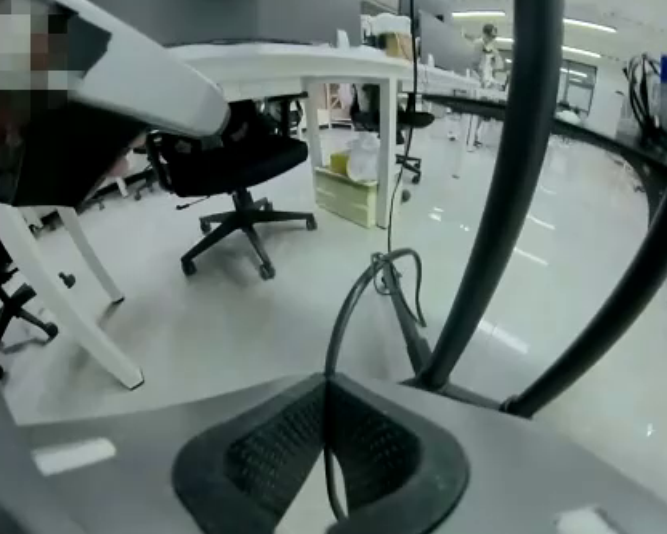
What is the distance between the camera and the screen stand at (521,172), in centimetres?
19.3 centimetres.

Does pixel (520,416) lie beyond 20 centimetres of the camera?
Yes.

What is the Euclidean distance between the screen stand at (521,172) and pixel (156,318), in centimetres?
105.1 centimetres.

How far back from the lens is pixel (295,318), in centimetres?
76.7 centimetres.

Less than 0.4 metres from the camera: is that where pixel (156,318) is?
No.

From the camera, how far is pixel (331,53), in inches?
20.7 inches.

